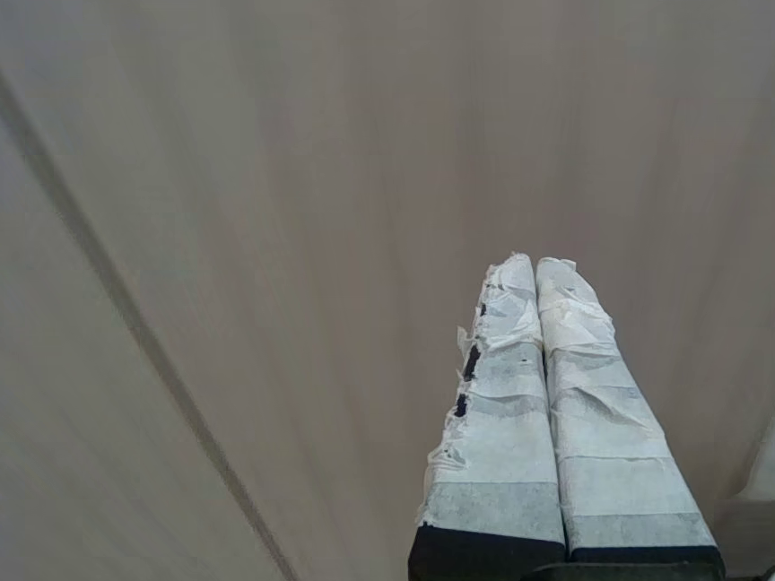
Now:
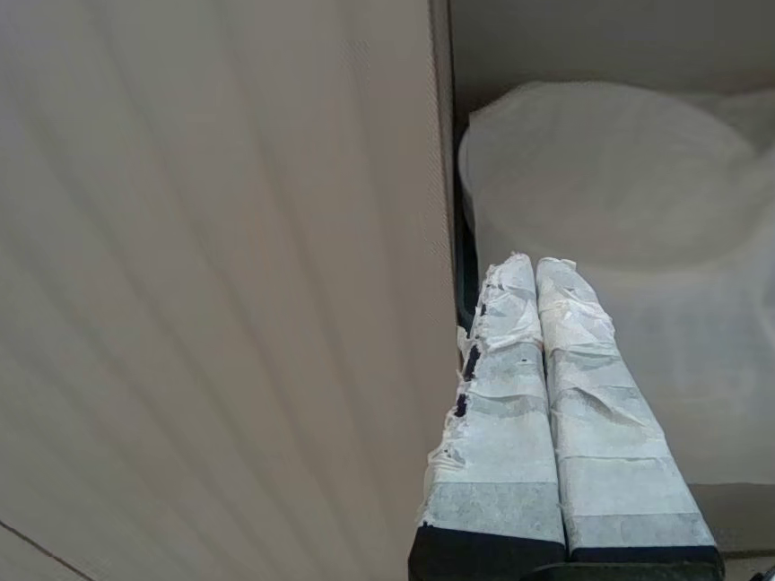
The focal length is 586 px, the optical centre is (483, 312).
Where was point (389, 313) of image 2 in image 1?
[773, 297]
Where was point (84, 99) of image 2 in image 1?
[629, 77]
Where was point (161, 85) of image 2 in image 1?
[705, 66]
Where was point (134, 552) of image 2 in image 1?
[366, 552]
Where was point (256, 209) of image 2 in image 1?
[716, 189]
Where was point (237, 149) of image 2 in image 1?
[735, 129]
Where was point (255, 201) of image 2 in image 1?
[719, 181]
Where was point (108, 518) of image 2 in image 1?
[365, 514]
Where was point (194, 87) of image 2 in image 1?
[734, 68]
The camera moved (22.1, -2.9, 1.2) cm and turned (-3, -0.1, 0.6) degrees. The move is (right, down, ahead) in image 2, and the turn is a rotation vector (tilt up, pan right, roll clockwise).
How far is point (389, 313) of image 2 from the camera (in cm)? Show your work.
Same point in image 1: (773, 297)
Lens distortion: small
With the camera's turn undone = (773, 297) rotated by (3, 0.1, -0.6) degrees = (775, 263)
Parallax in x = 775 - 389 = 386 px
Pixels from centre = 775 - 483 = 292 px
Depth = (focal length * move right - pixels from centre * move ahead) / parallax = (586 * 22.1 - 292 * 1.2) / 386 = (12950.6 - 350.4) / 386 = 12600.2 / 386 = 32.6 cm
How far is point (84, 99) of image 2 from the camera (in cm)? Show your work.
Same point in image 1: (629, 77)
Lens distortion: small
With the camera's turn undone = (629, 77) rotated by (3, 0.1, -0.6) degrees = (631, 39)
Parallax in x = 631 - 84 = 547 px
Pixels from centre = 631 - 483 = 148 px
Depth = (focal length * move right - pixels from centre * move ahead) / parallax = (586 * 22.1 - 148 * 1.2) / 547 = (12950.6 - 177.6) / 547 = 12773 / 547 = 23.4 cm
